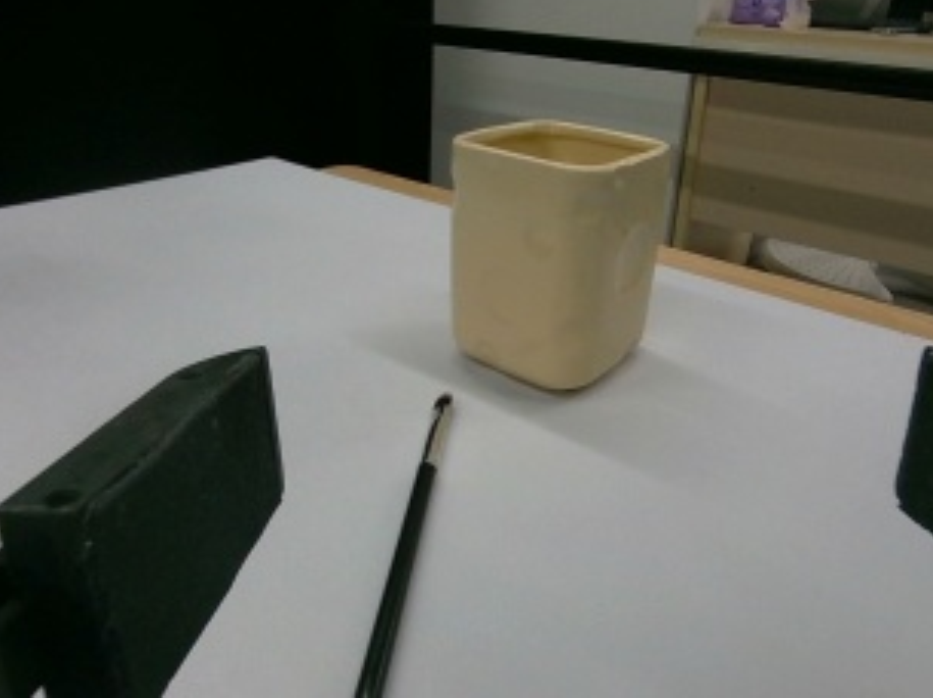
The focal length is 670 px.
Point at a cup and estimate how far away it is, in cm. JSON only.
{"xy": [558, 209], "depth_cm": 26.9}
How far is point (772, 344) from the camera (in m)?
0.37
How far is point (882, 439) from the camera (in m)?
0.29
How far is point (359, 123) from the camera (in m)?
1.44
